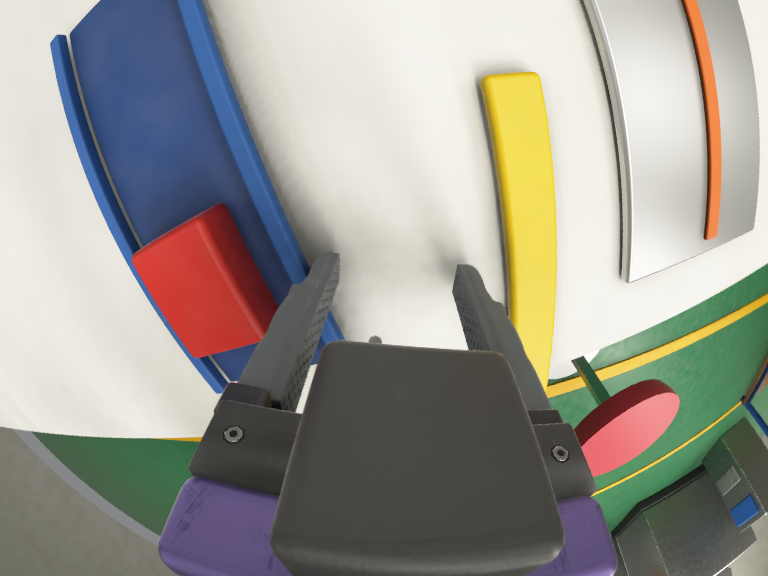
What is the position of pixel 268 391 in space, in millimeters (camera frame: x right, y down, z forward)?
(-30, 27, 76)

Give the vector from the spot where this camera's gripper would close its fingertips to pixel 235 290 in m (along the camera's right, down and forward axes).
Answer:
(-0.076, 0.009, -0.030)

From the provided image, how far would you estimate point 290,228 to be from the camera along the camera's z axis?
151mm

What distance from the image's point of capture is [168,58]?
4.18 inches

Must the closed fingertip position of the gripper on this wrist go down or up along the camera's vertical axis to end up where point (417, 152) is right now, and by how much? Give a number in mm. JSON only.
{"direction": "up", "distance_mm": 58}

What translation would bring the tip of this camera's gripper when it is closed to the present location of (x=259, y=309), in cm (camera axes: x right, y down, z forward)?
(-6.9, 1.9, -1.6)

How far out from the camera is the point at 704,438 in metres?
2.010

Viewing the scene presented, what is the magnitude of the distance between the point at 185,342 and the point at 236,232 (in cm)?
6.9

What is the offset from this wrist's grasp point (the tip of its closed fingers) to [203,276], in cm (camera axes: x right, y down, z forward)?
(-9.1, 0.3, -3.5)

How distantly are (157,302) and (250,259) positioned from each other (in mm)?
58

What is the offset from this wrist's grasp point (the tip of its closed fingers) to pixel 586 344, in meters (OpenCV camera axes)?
(0.145, 0.051, 0.037)

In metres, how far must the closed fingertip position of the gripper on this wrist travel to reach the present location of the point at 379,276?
0.014

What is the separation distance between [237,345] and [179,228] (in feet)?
0.218

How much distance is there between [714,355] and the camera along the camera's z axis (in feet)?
4.361

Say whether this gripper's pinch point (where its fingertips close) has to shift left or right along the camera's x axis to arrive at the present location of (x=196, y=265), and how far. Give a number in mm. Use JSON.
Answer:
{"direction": "left", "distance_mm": 94}

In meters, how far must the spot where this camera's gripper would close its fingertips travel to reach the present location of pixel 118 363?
0.272

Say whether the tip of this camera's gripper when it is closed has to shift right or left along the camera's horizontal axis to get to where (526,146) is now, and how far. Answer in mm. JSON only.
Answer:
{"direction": "right", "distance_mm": 60}

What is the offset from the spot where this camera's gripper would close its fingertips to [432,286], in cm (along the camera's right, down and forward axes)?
(2.1, 0.7, 1.3)

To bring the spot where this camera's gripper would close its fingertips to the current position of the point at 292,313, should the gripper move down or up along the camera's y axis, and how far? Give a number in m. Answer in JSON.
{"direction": "down", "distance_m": 0.017}

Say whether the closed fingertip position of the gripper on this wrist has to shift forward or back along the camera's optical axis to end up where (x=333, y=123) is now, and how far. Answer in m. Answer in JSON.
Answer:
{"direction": "back", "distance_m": 0.030}
